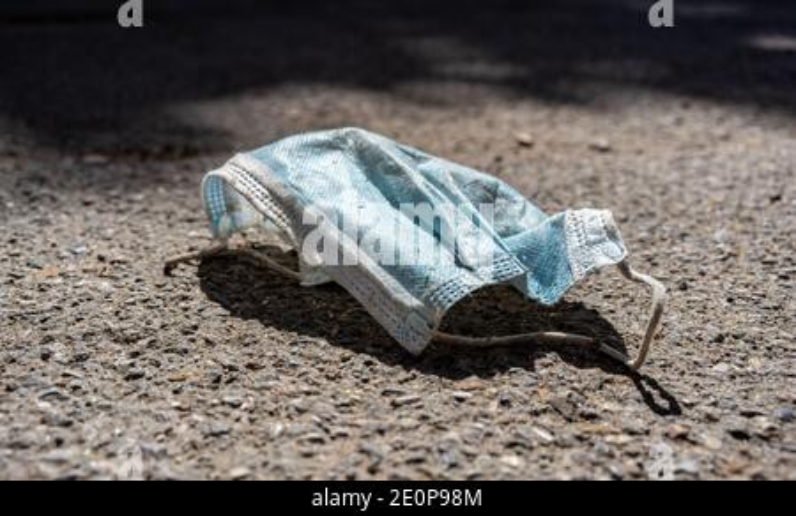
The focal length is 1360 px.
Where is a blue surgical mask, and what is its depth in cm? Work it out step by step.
Location: (413, 232)
Edge pixels: (204, 182), (664, 292)
Size in pixels = √((664 - 204)² + (292 - 182)²) = 473 px
Real size ≈ 18.0 cm
Depth = focal length × real size / size in pixels = 1360 × 18.0 / 473 = 51.8 cm
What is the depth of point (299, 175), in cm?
52.8
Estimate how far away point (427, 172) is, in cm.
53.6
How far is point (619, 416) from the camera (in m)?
0.464
